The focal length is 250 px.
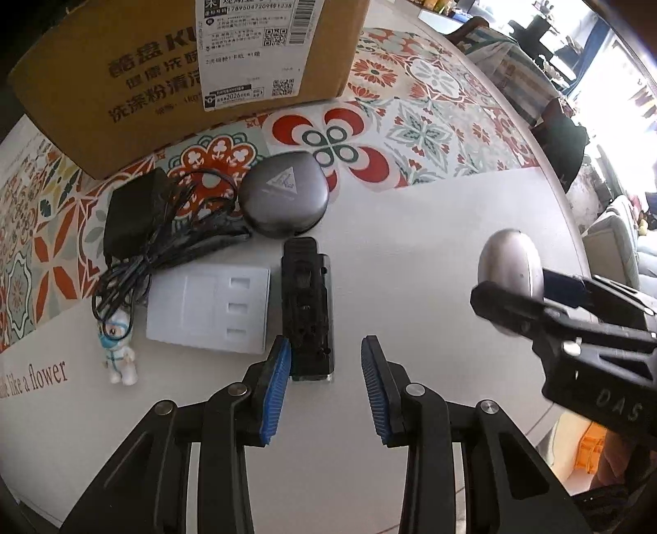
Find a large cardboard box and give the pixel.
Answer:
[184, 70]

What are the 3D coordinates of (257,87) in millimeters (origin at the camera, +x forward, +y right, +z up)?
(138, -49, 138)

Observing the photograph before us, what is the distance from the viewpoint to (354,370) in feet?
0.487

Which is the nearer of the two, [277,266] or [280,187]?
[280,187]

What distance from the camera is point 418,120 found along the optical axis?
0.194m

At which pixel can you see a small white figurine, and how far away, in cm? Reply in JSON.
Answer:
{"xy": [120, 348], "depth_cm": 11.3}

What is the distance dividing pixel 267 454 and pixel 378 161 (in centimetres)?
22.3

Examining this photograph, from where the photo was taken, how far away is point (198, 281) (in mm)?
129

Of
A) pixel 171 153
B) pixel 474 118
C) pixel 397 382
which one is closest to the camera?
pixel 397 382

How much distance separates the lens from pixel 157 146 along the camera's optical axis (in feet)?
0.484

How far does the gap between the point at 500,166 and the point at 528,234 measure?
0.254 feet

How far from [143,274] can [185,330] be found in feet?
0.129

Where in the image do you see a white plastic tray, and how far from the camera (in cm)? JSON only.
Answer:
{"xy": [208, 307], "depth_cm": 12.8}

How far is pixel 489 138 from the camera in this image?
8.23 inches

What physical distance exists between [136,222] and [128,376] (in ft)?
0.316

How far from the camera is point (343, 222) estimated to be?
164mm

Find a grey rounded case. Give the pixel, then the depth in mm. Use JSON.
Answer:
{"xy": [286, 197], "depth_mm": 132}

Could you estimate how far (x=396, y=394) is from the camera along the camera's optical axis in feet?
0.250

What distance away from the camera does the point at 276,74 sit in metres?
0.132

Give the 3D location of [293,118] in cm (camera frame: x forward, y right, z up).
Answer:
(17.4, -2.6, 13.1)

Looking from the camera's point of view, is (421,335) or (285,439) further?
(421,335)
